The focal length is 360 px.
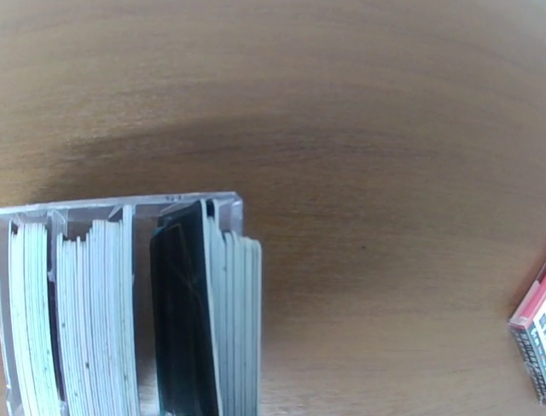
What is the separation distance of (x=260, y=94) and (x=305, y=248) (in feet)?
0.26

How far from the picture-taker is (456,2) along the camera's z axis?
20.2 centimetres

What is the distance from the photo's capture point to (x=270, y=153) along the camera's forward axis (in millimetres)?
171

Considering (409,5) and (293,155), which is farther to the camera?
(409,5)

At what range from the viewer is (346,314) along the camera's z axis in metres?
0.17

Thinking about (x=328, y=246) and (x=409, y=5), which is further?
(x=409, y=5)

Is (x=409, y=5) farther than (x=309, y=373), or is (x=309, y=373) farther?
(x=409, y=5)

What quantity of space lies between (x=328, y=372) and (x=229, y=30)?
0.18 meters

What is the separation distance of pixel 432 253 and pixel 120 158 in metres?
0.17

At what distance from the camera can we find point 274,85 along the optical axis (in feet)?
0.58

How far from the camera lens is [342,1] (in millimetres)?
188

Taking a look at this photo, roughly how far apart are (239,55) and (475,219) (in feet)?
0.52

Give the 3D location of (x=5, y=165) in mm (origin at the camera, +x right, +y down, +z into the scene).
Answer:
(-145, -28, 154)

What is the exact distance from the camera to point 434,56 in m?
0.19

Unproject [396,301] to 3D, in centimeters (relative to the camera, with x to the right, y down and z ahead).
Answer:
(6.3, 4.6, 17.1)

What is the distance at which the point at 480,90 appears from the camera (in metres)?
0.19

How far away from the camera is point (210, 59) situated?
6.83 inches

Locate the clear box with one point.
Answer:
(90,208)
